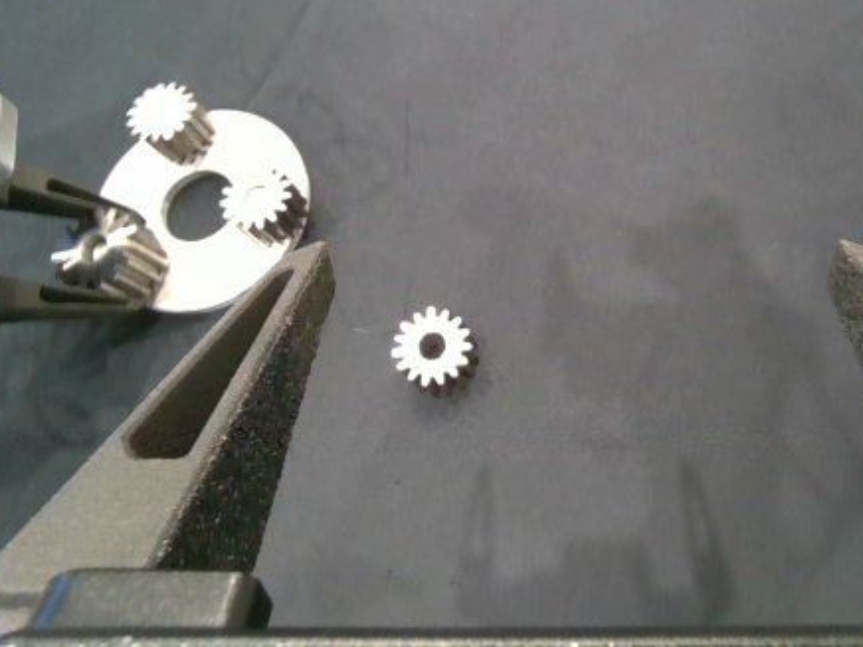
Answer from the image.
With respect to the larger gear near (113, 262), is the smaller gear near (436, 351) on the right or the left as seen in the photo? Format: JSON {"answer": "right"}
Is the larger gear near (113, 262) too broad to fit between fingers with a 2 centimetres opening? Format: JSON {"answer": true}
